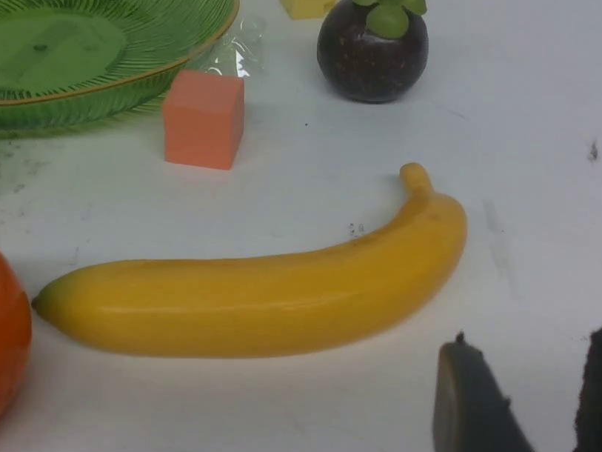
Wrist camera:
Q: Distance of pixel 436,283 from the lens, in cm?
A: 28.4 centimetres
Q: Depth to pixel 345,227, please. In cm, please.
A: 33.0 centimetres
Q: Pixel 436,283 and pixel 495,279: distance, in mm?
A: 43 millimetres
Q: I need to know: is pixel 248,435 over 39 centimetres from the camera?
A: no
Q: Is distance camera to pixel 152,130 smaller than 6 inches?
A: no
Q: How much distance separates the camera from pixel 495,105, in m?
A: 0.416 metres
